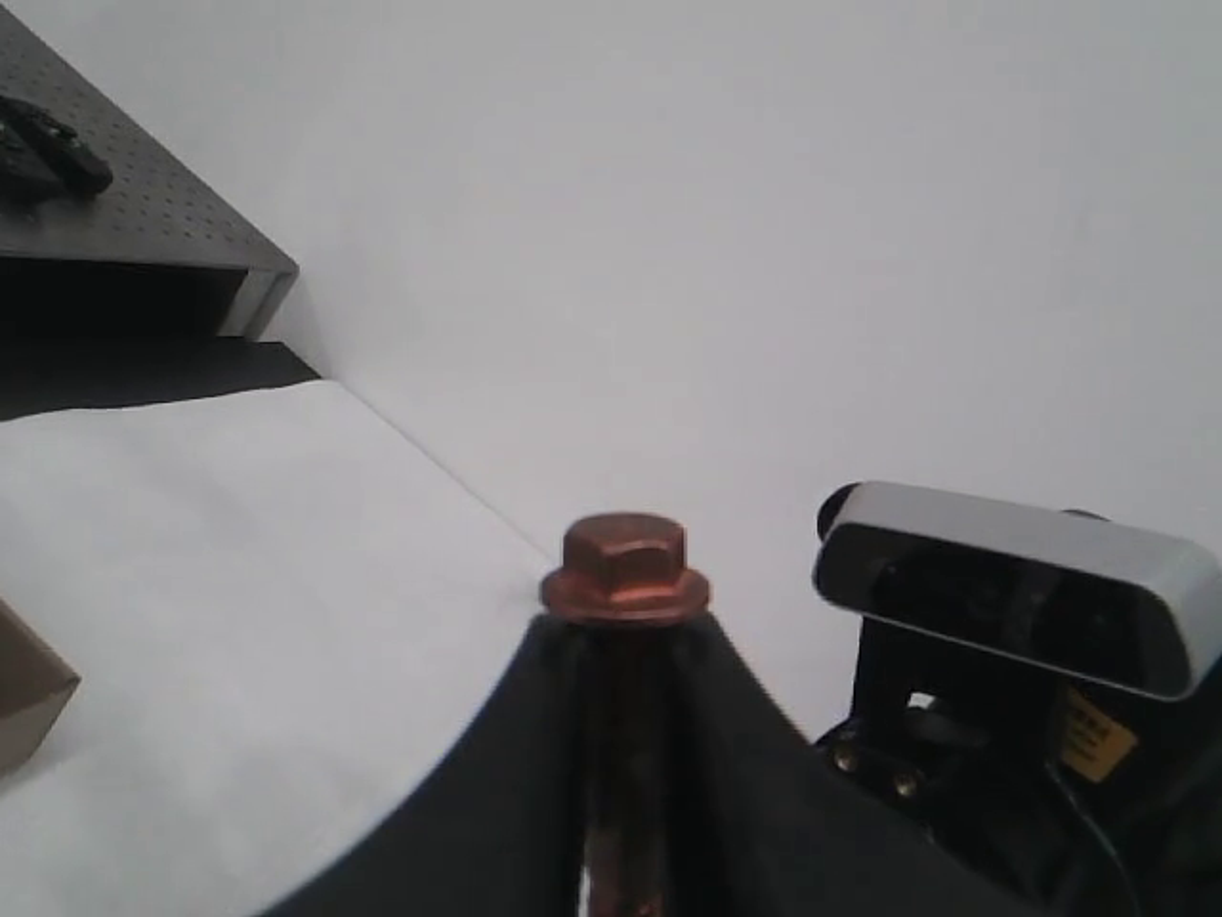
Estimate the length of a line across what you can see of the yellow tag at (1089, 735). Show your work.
Real size ≈ 1.7 cm
Endpoints: (1066, 767), (1105, 714)
Apparent size = √((1105 - 1066)² + (767 - 714)²) = 66 px
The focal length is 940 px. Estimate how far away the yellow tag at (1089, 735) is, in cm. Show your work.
Depth = focal length · real size / apparent size = 940 · 1.7 / 66 = 24.2 cm
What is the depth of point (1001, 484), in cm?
64.8
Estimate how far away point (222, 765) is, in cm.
44.4
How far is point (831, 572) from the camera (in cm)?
23.2
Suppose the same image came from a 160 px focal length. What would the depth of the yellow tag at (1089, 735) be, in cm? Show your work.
Depth = focal length · real size / apparent size = 160 · 1.7 / 66 = 4.1 cm
